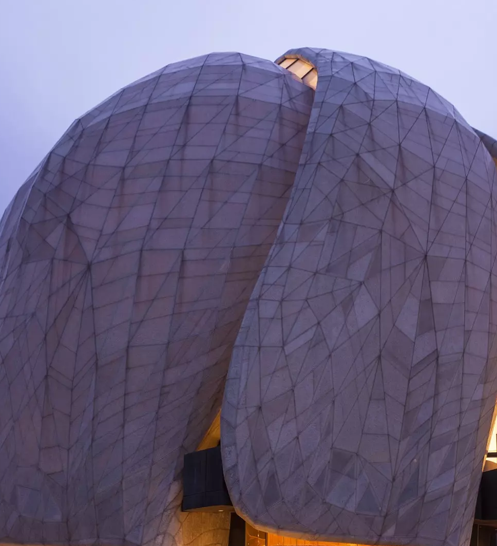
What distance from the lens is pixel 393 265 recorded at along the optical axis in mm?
26860

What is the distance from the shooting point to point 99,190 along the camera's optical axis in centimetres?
2988

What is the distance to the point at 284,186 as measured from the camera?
30.0 metres

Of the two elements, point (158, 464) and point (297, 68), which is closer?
point (158, 464)

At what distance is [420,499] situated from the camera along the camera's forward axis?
25.5m

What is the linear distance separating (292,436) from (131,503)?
20.4 feet

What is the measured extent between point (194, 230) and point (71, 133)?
8158mm

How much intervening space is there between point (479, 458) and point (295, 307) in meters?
8.87

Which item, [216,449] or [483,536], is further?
[483,536]

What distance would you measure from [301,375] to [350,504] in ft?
14.8

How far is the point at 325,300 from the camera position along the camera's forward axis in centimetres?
2622

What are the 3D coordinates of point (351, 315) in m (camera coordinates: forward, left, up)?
(26.10, -3.52, -1.45)

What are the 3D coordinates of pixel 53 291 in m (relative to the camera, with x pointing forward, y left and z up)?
(29.22, 7.32, -0.71)

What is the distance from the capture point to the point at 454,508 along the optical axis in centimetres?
2604

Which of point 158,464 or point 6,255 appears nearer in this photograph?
point 158,464

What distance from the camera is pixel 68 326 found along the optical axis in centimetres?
2847

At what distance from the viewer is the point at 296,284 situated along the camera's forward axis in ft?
86.5

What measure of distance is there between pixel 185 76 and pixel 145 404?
13.9m

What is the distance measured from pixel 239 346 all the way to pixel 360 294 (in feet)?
14.9

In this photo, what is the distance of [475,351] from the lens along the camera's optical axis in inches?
1076

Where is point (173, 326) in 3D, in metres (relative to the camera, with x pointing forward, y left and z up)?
(27.81, 2.69, -1.95)
